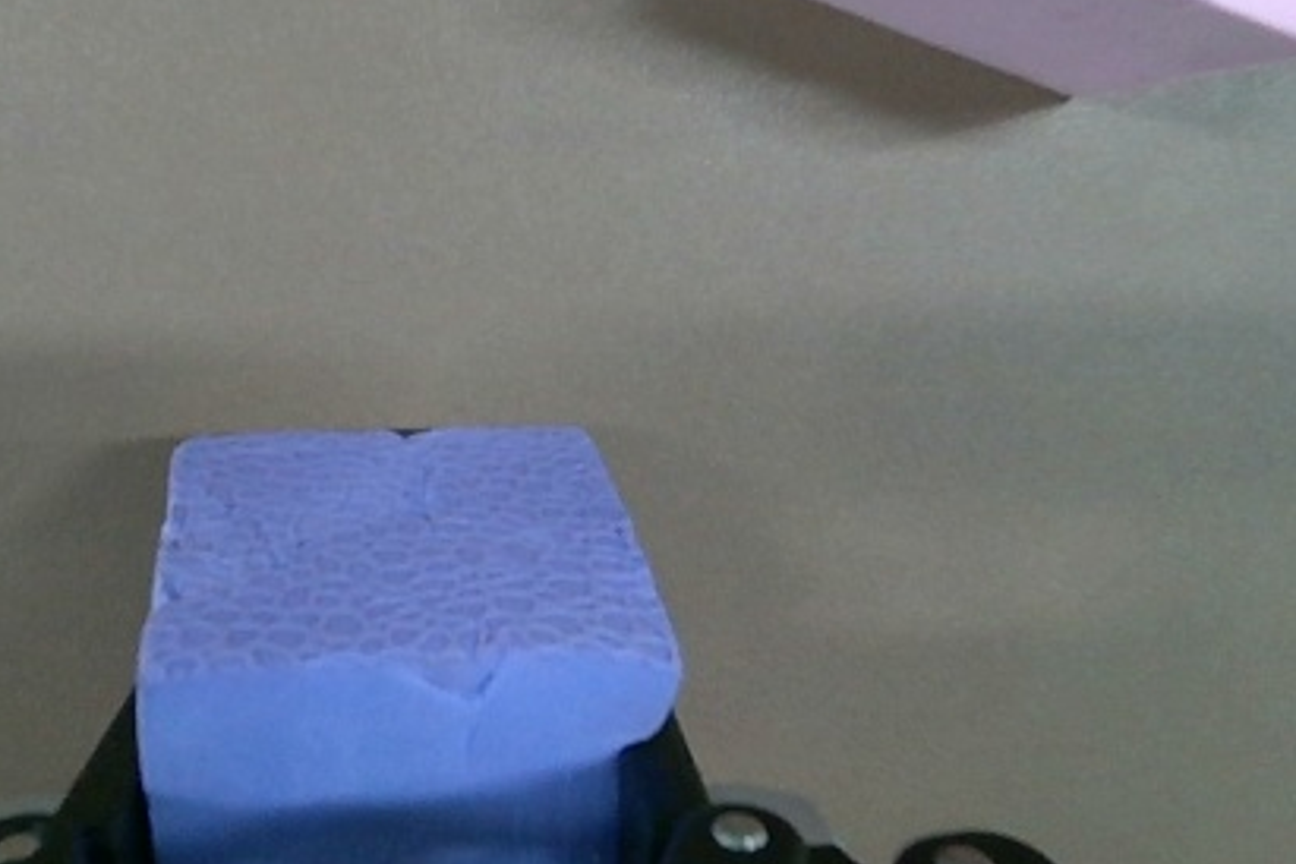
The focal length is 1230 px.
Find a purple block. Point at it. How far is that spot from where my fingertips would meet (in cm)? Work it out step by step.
Where the fingertips would meet: at (403, 714), depth ~ 16.4 cm
Purple block: at (408, 651), depth ~ 13.1 cm
Forward = object depth - fingertip depth = 13.1 - 16.4 = -3.3 cm
Right of the fingertips ~ 0.3 cm
Down from the fingertips ~ -1.9 cm
Distance = sqrt(forward**2 + right**2 + down**2) = sqrt((-3.3)**2 + 0.3**2 + (-1.9)**2) = 3.8 cm
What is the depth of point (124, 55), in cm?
19.4
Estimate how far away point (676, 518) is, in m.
0.201
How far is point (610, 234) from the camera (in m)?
0.198
